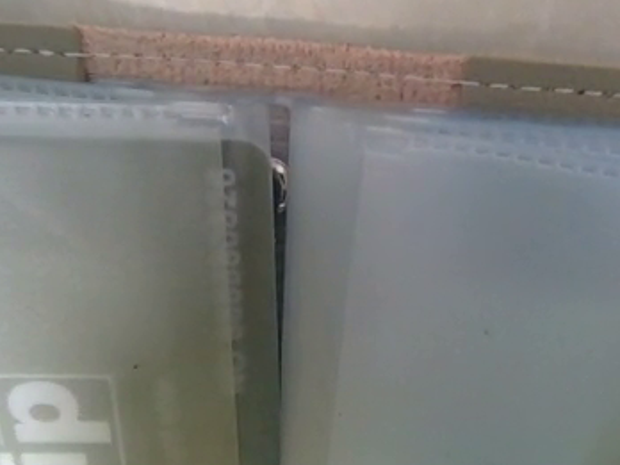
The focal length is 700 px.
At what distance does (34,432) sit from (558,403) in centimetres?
6.4

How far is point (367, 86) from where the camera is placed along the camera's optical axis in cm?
8.0

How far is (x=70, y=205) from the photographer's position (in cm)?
8.0

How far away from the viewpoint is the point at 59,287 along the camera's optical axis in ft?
0.27

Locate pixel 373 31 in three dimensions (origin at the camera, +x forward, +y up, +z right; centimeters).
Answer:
(7.8, 2.2, 0.7)

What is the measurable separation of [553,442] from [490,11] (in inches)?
1.93

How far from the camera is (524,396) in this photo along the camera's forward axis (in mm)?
77

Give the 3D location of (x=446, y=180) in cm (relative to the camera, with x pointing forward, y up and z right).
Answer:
(7.1, 0.5, 1.4)

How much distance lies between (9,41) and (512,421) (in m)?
0.07

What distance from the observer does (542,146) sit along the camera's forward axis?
0.07 meters

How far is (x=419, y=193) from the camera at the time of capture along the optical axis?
72 millimetres

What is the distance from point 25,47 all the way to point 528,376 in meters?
0.07

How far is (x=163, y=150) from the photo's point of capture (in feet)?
0.25

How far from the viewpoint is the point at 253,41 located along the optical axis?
82 mm

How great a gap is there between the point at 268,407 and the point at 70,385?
24 mm

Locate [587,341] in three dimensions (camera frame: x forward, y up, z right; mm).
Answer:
(73, -12, 30)

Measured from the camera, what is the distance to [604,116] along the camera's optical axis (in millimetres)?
73
